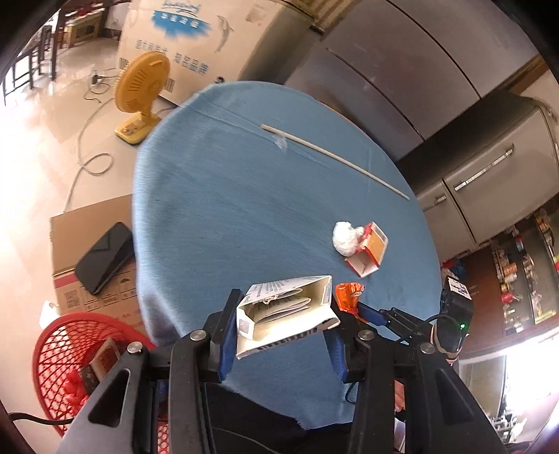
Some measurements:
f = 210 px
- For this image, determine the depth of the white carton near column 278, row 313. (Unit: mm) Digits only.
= 90
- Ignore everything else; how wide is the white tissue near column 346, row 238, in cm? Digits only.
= 4.5
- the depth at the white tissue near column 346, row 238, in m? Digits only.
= 0.318
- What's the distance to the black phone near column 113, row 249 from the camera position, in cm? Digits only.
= 30.5
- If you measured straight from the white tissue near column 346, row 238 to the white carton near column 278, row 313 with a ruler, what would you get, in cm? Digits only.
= 25.2
